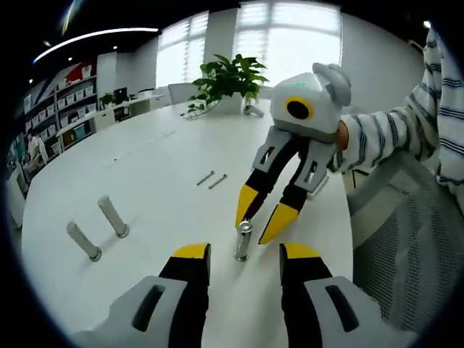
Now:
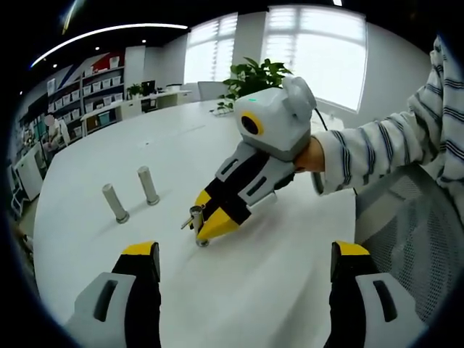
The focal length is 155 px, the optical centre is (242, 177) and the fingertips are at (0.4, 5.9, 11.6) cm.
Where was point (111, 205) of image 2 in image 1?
[80, 244]
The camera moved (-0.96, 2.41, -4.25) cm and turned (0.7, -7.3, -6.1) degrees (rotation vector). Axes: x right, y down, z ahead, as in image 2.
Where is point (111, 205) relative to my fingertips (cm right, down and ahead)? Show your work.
In image 1: (80, 244)
Lens distortion: too large to triangulate
Depth by eye: about 16.4 cm
Right of the camera: about -19.4 cm
Down from the camera: about 4.2 cm
Offset = (right, down, depth) - fingertips = (-19.4, 4.2, 16.4) - (0.4, 5.9, 11.6) = (-19.8, -1.7, 4.8) cm
Between the fingers? no
